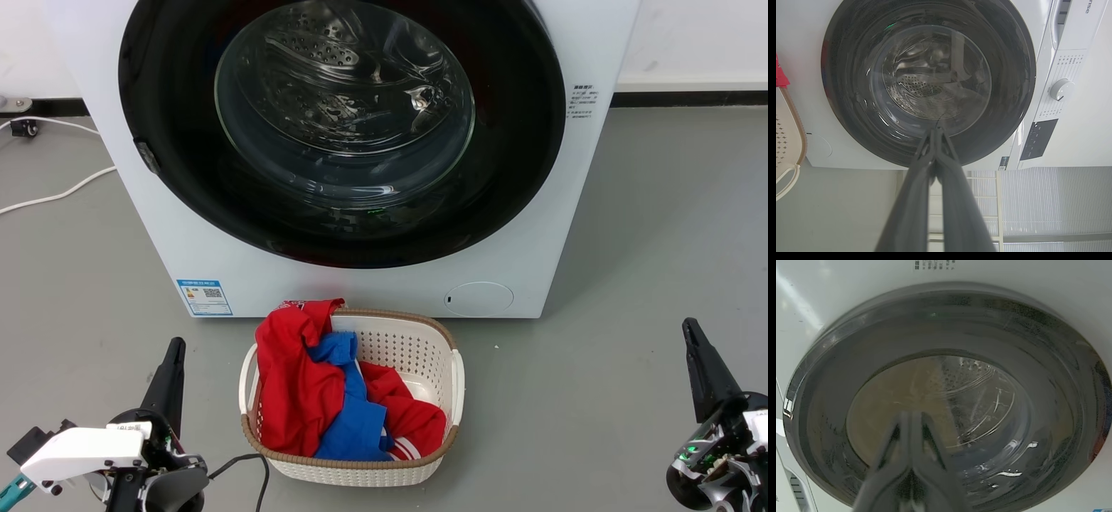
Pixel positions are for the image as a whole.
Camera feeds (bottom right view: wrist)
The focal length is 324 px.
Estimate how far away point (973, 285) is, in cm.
36.7
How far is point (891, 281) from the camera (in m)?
0.38
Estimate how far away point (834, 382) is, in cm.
43.8
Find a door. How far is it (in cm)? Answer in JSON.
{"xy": [1079, 387], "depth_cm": 42.2}
